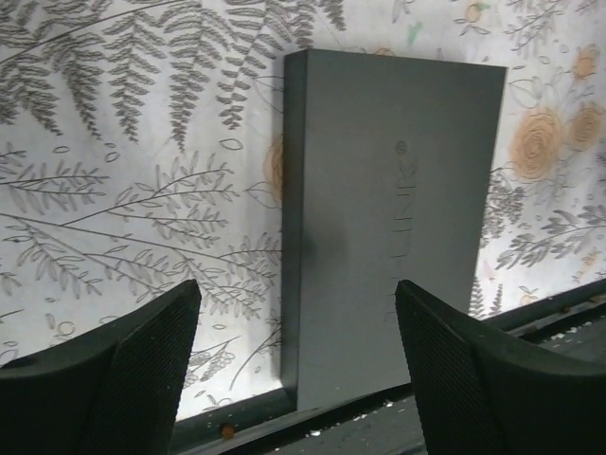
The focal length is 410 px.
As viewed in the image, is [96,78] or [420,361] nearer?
[420,361]

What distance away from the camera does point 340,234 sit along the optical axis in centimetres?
17.3

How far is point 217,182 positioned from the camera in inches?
6.77

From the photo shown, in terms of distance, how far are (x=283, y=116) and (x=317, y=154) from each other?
28mm

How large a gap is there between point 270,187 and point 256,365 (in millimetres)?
91

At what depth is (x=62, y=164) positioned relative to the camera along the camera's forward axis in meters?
0.149

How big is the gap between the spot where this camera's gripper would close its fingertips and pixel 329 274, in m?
0.030

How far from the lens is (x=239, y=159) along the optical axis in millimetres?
173

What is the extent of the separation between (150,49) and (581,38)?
0.231 meters

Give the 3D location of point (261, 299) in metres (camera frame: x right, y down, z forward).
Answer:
(-0.020, 0.034, 0.195)

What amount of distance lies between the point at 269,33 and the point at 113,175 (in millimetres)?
83

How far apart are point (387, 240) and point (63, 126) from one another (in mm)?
136

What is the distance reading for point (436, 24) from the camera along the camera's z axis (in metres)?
0.191

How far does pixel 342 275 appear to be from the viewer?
17.9 cm

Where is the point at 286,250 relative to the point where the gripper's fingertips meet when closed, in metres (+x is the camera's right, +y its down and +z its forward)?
(-0.006, -0.010, 0.035)

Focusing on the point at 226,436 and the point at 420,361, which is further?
the point at 226,436

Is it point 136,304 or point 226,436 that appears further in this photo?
point 226,436

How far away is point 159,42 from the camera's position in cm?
15.0

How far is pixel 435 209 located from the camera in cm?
18.9

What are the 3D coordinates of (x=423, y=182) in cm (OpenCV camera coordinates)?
(5.4, -2.0, 18.2)

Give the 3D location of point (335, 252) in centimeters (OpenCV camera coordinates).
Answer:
(1.4, 1.1, 17.4)

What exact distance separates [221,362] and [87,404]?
128mm

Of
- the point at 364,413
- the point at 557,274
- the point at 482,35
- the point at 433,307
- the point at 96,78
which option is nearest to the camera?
the point at 433,307

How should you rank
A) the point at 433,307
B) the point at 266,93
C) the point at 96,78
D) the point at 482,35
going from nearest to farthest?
the point at 433,307, the point at 96,78, the point at 266,93, the point at 482,35

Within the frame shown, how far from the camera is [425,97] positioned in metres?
0.170

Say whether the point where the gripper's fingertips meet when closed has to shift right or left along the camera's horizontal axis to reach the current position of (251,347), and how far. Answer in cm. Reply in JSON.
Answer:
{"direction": "left", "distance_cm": 2.4}

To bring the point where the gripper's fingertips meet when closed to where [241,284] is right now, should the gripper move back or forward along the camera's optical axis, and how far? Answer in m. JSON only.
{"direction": "forward", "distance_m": 0.040}
